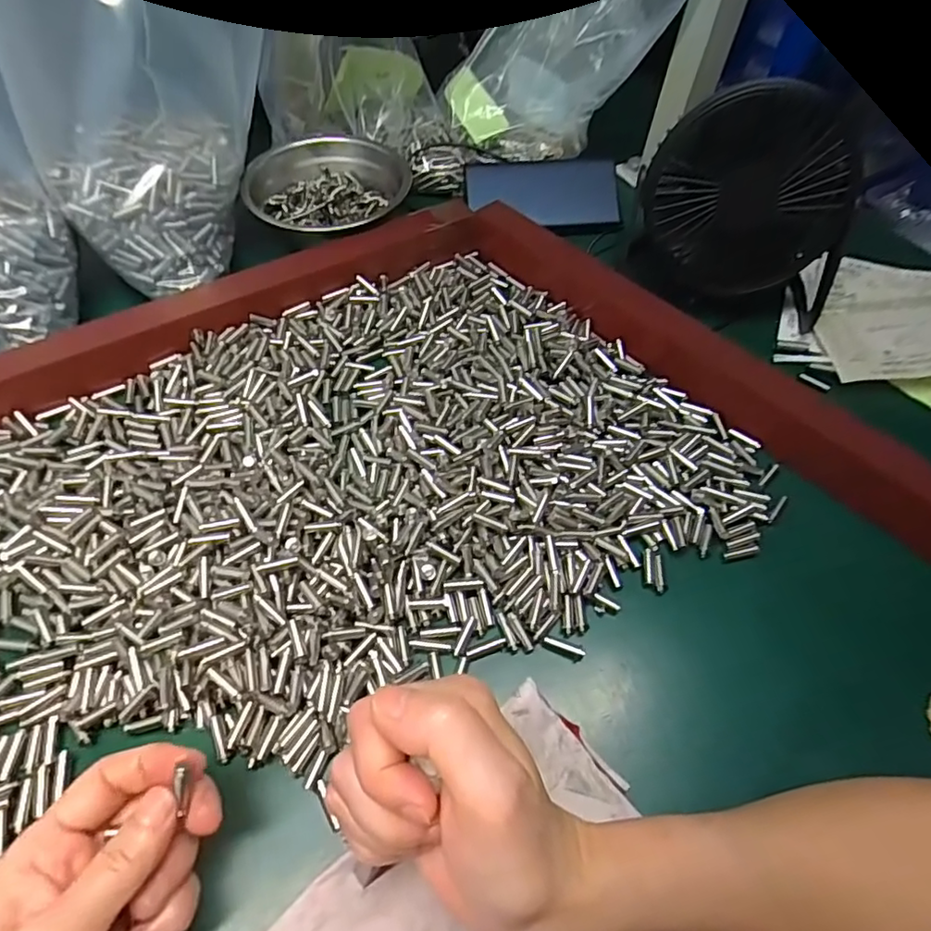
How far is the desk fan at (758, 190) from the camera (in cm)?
38.5
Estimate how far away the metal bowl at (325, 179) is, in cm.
47.8
